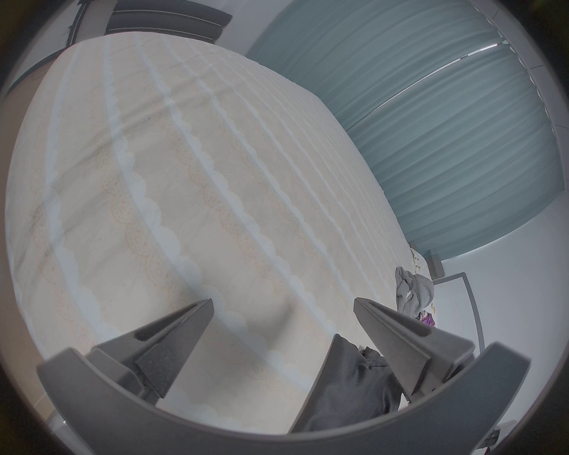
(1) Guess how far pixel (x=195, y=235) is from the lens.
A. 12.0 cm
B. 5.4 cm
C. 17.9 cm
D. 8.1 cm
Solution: A
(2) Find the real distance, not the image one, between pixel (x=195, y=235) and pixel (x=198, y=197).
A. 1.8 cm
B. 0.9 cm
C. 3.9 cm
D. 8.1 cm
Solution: C
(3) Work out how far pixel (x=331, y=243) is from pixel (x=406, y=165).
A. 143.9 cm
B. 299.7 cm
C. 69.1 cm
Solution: A
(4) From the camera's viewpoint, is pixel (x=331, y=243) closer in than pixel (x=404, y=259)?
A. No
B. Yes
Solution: B
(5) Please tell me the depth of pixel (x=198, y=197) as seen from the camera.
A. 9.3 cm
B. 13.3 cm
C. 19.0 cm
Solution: B
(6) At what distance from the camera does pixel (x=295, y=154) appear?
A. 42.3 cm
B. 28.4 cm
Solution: B
